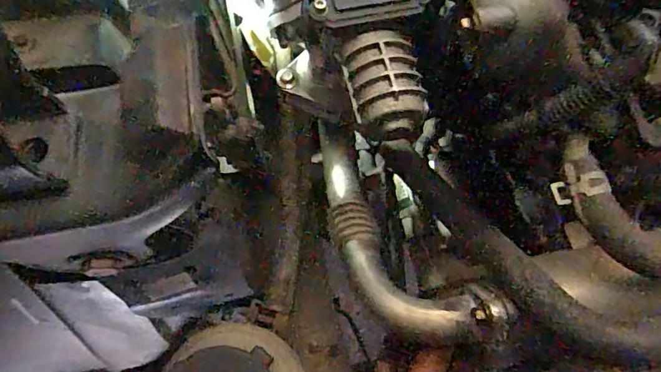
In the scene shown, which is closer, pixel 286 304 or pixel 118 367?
pixel 286 304

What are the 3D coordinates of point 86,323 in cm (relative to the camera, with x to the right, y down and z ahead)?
(-27.0, 15.2, 54.0)

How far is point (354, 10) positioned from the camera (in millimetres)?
258

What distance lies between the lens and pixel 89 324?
21.37 inches

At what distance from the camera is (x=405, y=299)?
0.351 meters

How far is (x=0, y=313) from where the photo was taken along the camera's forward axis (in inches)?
19.45

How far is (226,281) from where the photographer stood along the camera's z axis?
43.1cm

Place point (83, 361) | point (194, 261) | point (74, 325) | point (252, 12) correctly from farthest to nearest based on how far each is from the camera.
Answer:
1. point (83, 361)
2. point (74, 325)
3. point (252, 12)
4. point (194, 261)

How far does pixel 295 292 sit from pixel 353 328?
6.0 cm

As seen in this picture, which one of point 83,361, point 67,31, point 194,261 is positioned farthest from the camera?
point 83,361

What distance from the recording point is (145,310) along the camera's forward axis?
1.442 feet

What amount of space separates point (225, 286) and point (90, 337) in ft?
0.784

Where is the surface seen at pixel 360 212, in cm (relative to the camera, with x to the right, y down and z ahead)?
(2.5, 2.2, 40.6)

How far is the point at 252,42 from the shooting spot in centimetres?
47.8

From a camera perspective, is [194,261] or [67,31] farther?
[194,261]

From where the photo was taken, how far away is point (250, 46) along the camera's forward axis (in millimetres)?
478

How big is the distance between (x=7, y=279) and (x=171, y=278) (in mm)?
178

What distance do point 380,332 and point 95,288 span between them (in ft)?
0.978

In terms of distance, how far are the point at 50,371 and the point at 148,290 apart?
29.1 centimetres

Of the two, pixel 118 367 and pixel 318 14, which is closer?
pixel 318 14

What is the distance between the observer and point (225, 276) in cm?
43.0

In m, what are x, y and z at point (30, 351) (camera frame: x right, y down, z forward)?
(-0.341, 0.188, 0.555)

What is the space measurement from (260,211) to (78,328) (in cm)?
28.4
